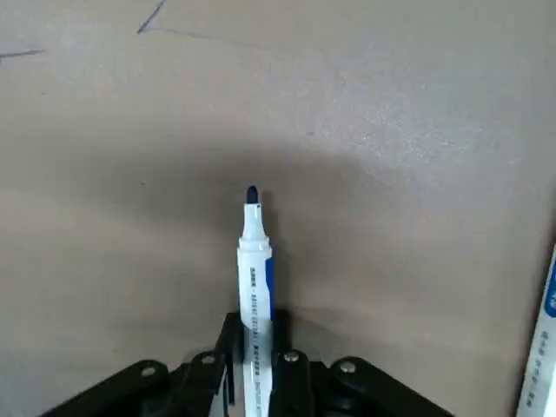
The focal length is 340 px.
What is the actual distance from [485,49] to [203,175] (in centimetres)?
12.4

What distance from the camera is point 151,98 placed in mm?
145

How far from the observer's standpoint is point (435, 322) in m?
0.148

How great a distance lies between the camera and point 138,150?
14.9cm

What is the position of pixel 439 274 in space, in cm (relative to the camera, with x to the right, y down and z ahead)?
(6.9, 2.8, 14.4)

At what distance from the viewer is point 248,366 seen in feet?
0.461

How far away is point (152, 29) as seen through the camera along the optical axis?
0.140m

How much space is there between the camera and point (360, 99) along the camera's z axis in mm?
137

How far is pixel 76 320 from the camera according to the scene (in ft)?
0.541

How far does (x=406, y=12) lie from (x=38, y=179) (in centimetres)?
17.5

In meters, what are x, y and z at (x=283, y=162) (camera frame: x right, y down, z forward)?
(0.002, -0.020, 0.143)

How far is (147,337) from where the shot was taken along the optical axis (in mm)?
163

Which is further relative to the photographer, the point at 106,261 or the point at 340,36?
the point at 106,261

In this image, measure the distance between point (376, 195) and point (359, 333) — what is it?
6.3cm

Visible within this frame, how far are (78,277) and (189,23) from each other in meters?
0.127

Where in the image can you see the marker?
(255,260)

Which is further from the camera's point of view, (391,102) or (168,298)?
(168,298)
